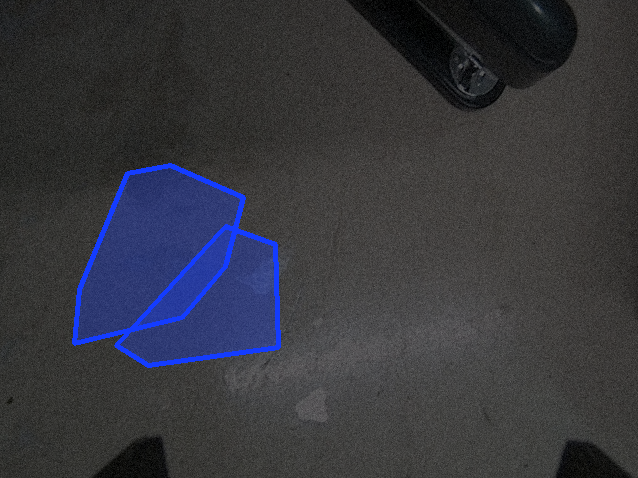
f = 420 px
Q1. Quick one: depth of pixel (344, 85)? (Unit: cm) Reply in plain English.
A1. Approximately 19.2 cm.

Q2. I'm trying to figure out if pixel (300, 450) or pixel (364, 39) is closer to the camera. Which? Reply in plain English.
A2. The nearer one is pixel (364, 39).

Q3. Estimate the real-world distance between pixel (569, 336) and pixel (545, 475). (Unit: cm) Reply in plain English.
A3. Looks like 8.5 cm.

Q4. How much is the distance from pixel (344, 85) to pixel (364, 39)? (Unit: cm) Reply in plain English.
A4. That's roughly 2.2 cm.

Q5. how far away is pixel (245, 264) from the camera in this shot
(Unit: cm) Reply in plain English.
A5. Approximately 19.9 cm.

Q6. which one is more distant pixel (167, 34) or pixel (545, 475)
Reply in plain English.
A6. Pixel (545, 475) sits farther back.

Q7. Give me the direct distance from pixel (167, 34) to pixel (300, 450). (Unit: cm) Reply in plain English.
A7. About 19.0 cm, straight-line.

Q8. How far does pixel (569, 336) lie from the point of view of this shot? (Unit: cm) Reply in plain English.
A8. Roughly 23.8 cm.

